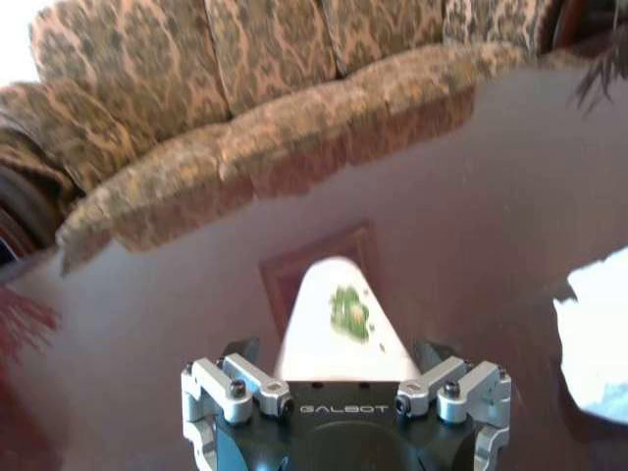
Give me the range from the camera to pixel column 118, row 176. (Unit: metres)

1.067 metres

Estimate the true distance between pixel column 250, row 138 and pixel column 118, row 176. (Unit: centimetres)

47.1 centimetres

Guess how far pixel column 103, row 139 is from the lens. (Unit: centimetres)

113.2 centimetres

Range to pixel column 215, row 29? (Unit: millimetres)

1395 millimetres

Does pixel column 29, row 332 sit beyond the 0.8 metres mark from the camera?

nope

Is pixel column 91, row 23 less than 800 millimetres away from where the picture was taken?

nope

